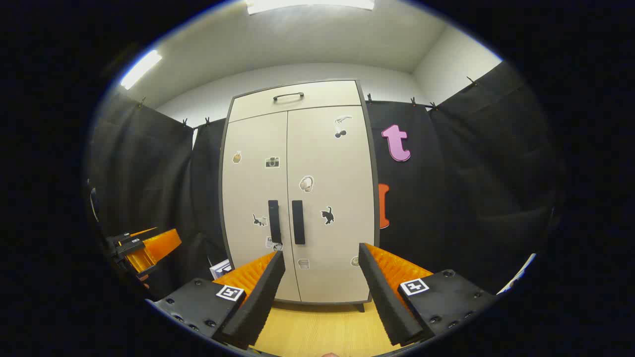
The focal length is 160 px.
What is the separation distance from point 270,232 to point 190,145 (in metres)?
1.284

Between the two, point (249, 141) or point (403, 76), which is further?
point (403, 76)

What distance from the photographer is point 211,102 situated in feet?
4.742

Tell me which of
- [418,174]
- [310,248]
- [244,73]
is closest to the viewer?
[310,248]

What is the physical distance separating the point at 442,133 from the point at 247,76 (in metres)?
2.442

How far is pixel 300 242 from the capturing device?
1.451 ft

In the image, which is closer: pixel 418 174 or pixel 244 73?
pixel 418 174

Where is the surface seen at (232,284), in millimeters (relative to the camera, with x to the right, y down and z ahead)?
(-60, 81, 77)

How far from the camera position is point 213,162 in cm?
108.6

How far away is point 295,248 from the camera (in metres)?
0.456

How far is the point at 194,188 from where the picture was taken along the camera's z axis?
1.004 meters

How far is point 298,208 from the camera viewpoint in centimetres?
45.8

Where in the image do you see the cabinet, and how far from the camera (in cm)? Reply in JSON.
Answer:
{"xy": [297, 199], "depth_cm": 46.6}

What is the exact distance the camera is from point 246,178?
0.489 m

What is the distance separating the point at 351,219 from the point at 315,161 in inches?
8.71

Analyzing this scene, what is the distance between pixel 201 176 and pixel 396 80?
267.2 cm

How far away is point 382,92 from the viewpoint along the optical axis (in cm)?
158.3

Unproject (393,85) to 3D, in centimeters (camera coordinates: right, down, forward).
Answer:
(102.6, -151.3, 160.5)
